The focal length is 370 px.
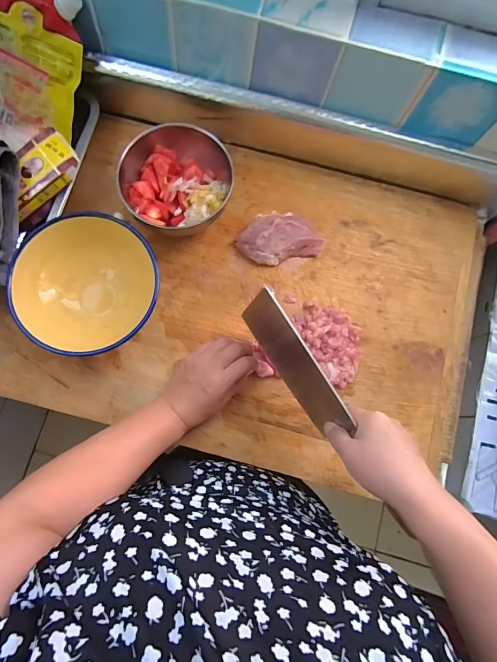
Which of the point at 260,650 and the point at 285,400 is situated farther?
the point at 285,400

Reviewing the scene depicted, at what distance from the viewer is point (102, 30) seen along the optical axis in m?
0.465

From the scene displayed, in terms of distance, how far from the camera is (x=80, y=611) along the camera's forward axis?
188 millimetres

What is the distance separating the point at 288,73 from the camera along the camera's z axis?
482 millimetres

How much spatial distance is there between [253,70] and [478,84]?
25.6 cm

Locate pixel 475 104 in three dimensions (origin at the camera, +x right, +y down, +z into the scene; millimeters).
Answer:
(259, -261, 468)

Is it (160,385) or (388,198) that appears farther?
(388,198)

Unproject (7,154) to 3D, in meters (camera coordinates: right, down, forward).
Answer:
(-0.285, -0.206, 0.418)

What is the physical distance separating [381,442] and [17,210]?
487 millimetres

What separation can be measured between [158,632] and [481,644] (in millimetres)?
239

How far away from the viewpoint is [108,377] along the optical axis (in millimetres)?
474

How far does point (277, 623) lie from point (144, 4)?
601mm

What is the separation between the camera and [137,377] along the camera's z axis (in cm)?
47.8

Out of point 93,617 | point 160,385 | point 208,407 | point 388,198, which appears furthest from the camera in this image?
point 388,198

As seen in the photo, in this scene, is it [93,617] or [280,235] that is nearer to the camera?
[93,617]

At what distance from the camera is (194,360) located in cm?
44.3

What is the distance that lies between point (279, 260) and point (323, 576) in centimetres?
38.3

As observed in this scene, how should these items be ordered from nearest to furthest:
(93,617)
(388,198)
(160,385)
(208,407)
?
(93,617) < (208,407) < (160,385) < (388,198)

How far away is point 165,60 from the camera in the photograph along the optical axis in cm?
48.8

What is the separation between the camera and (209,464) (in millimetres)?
433

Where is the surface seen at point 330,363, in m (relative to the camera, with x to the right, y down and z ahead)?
(0.106, 0.045, 0.501)

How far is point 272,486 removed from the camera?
413 millimetres

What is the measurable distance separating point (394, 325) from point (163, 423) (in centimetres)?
34.3
